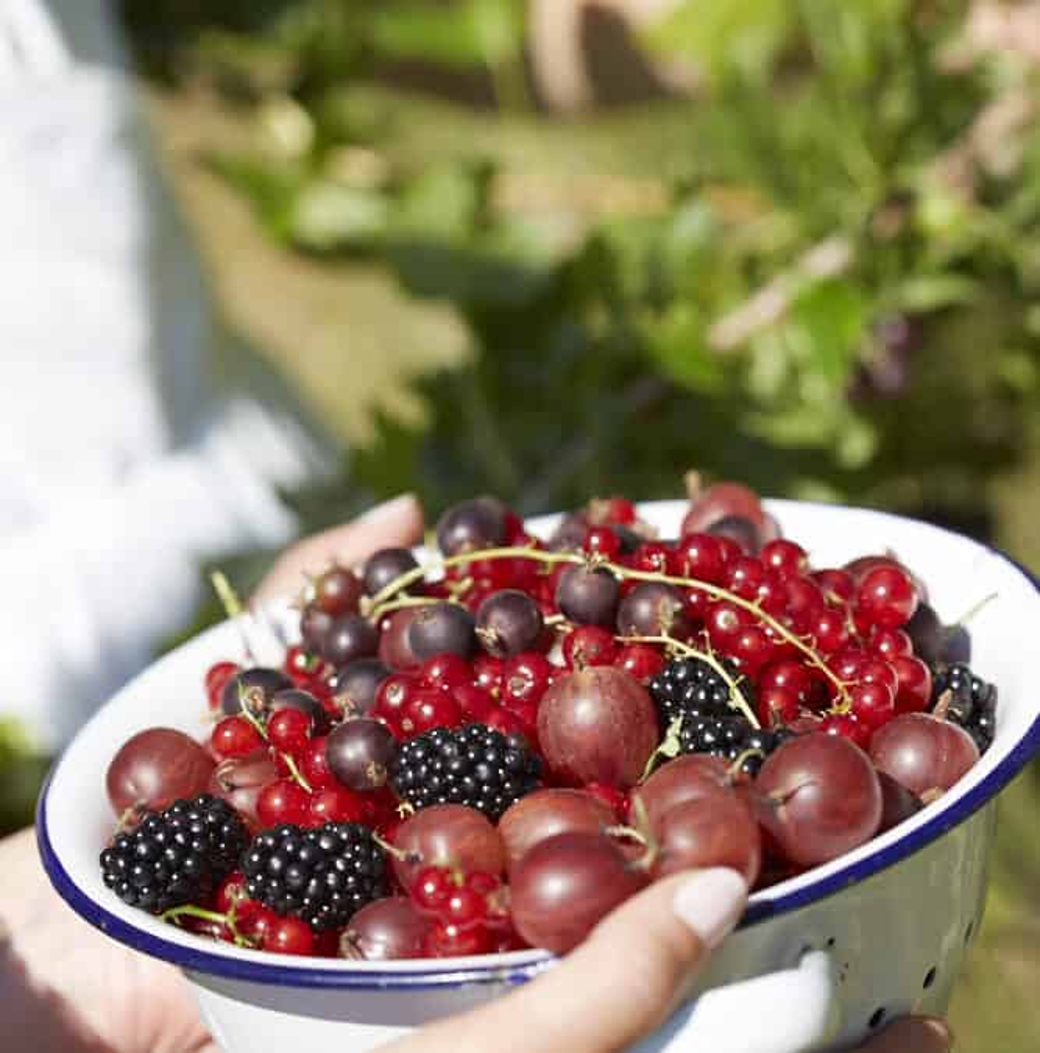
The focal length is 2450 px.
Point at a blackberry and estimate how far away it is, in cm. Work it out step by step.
Position in the image: (465, 769)
Opposite edges: (390, 769), (540, 769)
Span in the image = 540 - 390 = 150 px
Real span ~ 2.8 cm
Distance = focal length * real span / span in the image = 2450 * 2.8 / 150 = 45.7 cm
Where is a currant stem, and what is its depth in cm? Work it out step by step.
Position in the image: (621, 574)
Opposite edges: (401, 574), (841, 682)
Span in the image = sqrt((841 - 401)**2 + (682 - 574)**2) = 453 px
Real span ~ 9.1 cm
Distance = focal length * real span / span in the image = 2450 * 9.1 / 453 = 49.2 cm
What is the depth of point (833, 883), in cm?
41.7
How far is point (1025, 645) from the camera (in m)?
0.48
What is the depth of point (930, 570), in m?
0.53
